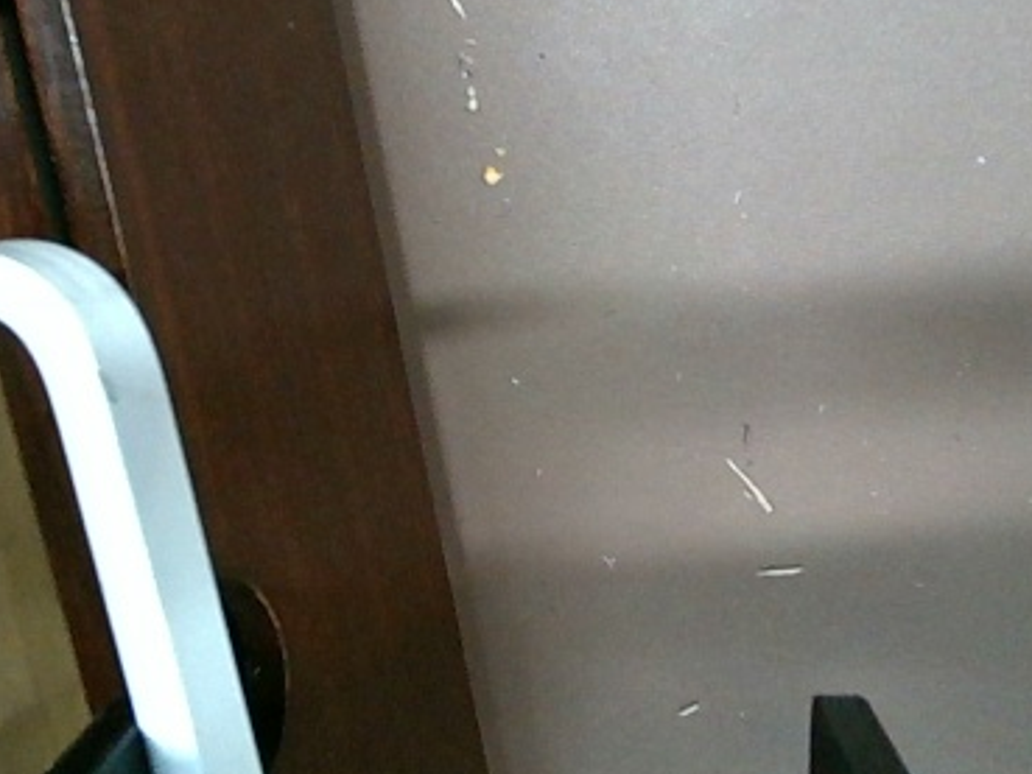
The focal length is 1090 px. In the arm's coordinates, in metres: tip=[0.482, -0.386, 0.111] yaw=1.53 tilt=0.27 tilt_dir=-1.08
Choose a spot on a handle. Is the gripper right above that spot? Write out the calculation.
Handle: pixel (138, 554)
Where the gripper would land: (629, 453)
Offset right in the picture: about -0.033 m
Offset up in the picture: about 0.041 m, after correcting for the viewing angle (in raw pixels, the point is below the landing spot)
Picture right, in the arm's axes = (cos(yaw), sin(yaw)) = (cos(1.53), sin(1.53)) = (0.041, 0.999)
Picture up, in the arm's axes = (-sin(yaw), cos(yaw)) = (-0.999, 0.041)
Move = offset right * picture right + offset up * picture up = -0.033 * (0.041, 0.999) + 0.041 * (-0.999, 0.041) = (-0.042, -0.031) m
New position = tip + move = (0.482, -0.386) + (-0.042, -0.031) = (0.440, -0.417) m
Distance to move = sqrt((-0.042)^2 + (-0.031)^2) = 0.052 m
Lined up (within 0.02 m)? 0.052 >= 0.02, so no
